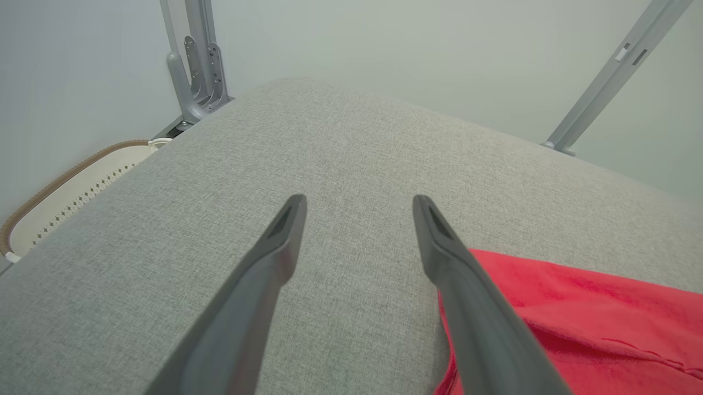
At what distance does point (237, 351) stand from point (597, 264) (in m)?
0.296

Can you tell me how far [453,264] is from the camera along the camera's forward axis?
0.251 feet

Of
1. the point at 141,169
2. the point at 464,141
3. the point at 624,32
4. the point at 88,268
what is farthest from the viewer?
the point at 624,32

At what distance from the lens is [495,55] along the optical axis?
577 mm

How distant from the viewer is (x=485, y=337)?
0.061 meters

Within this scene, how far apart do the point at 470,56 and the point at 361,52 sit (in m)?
0.249

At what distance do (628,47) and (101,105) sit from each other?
1.024m

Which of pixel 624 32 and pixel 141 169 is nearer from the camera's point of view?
pixel 141 169

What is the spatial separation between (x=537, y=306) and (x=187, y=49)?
84.7 centimetres

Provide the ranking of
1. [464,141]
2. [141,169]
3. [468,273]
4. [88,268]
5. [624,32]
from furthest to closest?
[624,32]
[464,141]
[141,169]
[88,268]
[468,273]

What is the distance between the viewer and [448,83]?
0.644 m

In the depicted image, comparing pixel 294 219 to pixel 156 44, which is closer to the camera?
pixel 294 219

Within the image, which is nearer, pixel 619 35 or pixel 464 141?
pixel 464 141

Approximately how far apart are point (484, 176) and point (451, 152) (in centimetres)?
4.7

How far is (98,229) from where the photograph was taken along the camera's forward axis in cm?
18.8

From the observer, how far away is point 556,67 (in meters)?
0.565

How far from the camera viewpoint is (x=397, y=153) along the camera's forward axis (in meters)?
0.292

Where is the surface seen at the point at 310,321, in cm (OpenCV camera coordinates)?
(-2.7, 8.0, 16.7)

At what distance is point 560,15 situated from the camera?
1.640ft

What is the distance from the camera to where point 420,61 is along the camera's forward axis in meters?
0.623

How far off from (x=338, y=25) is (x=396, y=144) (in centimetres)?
45.4

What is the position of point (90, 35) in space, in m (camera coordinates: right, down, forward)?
(-0.435, -0.262, 0.414)

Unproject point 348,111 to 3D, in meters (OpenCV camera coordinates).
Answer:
(-0.006, -0.103, 0.341)
